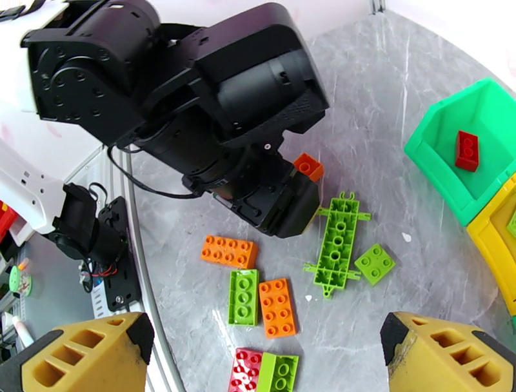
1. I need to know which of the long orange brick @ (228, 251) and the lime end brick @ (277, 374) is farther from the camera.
The long orange brick is farther.
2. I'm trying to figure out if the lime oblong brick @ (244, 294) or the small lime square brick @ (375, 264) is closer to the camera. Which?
The small lime square brick is closest.
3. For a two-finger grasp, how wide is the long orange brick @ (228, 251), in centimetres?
Maybe 3.2 cm.
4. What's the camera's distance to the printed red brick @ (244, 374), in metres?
Maybe 0.233 m.
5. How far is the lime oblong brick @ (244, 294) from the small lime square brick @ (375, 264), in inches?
That's roughly 5.8 in.
